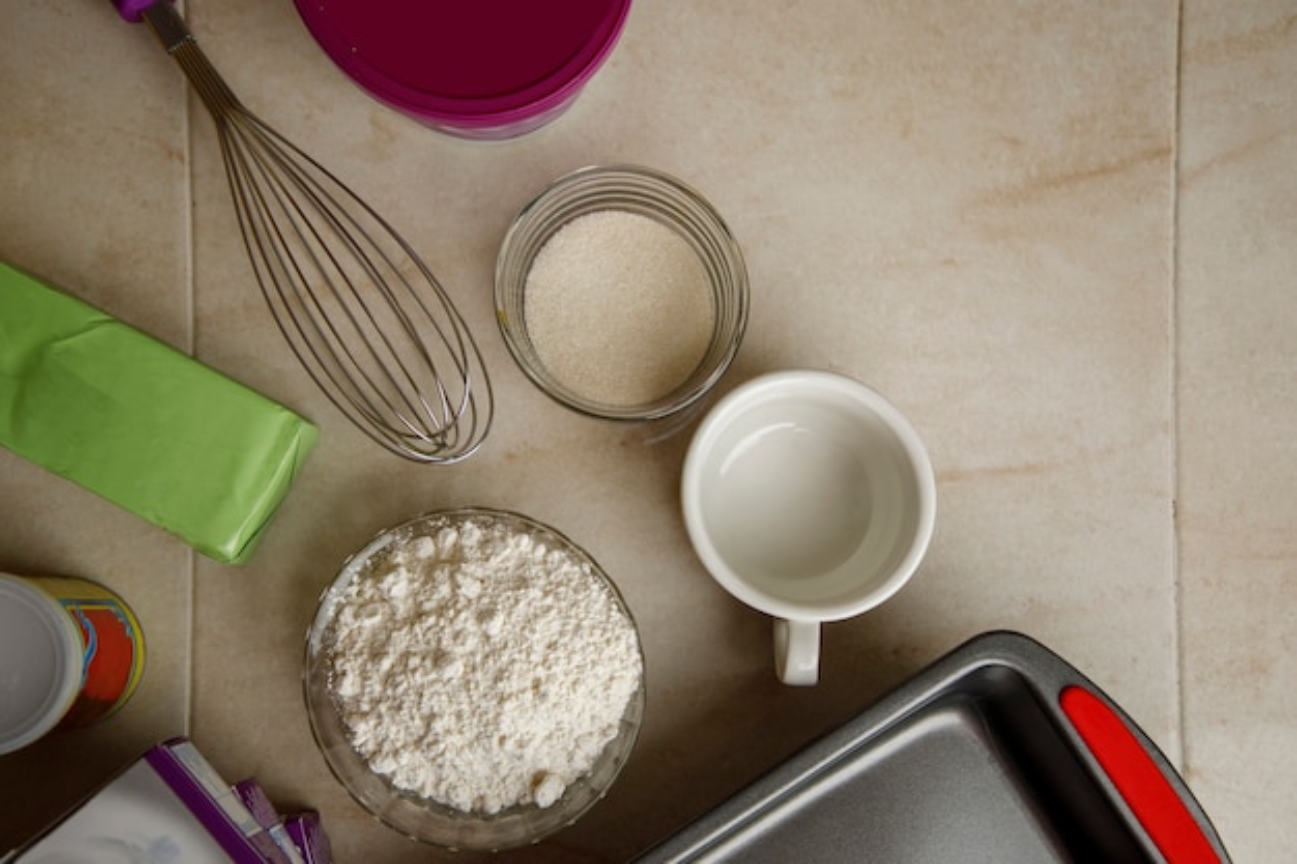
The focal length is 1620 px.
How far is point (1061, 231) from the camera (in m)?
0.611
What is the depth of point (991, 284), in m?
0.609
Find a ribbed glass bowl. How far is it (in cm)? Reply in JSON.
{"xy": [431, 811], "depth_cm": 57.0}
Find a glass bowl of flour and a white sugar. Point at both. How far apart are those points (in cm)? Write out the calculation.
Glass bowl of flour: pixel (473, 680), depth ≈ 55.6 cm
White sugar: pixel (618, 307), depth ≈ 59.3 cm
Offset in the image plane ≈ 13.9 cm
Depth offset = 59.3 − 55.6 = 3.7 cm
Distance = √(offset in the image plane² + depth offset²) = √(13.9² + 3.7²) = 14.4 cm
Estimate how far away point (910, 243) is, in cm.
60.8
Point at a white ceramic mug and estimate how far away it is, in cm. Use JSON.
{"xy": [806, 504], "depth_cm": 59.6}
